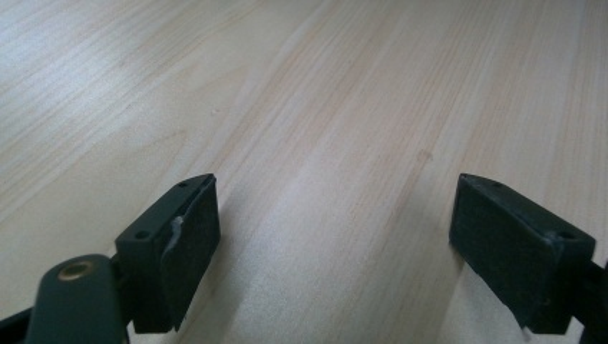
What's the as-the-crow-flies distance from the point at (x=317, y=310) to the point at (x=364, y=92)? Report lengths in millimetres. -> It comes to 90 millimetres.
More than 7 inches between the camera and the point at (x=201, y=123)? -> No.
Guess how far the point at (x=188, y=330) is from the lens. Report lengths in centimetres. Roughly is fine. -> The camera is 9 centimetres from the point at (x=188, y=330).
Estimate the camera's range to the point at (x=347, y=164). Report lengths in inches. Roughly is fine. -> 5 inches or so.
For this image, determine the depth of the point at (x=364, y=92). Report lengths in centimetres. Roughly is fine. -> It's 13 centimetres away.
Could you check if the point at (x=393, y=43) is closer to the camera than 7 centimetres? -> No.
